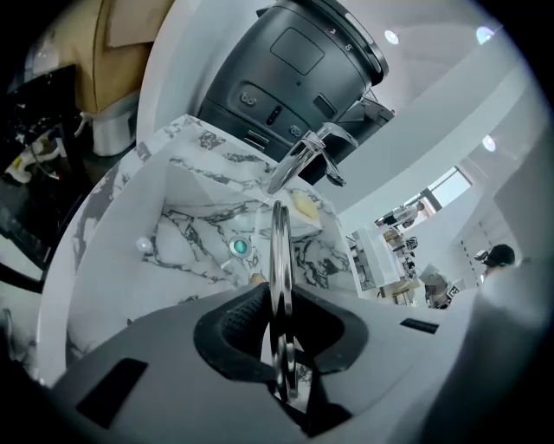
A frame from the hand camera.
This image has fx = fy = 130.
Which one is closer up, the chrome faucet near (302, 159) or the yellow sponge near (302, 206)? chrome faucet
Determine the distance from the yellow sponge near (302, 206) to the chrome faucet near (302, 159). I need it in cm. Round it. 14
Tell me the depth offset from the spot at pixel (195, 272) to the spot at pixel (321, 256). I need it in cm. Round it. 13
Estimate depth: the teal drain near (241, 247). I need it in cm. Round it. 32
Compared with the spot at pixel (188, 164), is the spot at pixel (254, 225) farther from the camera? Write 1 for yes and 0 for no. 1
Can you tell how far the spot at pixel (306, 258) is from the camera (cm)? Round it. 39
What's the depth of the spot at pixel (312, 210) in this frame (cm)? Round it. 37
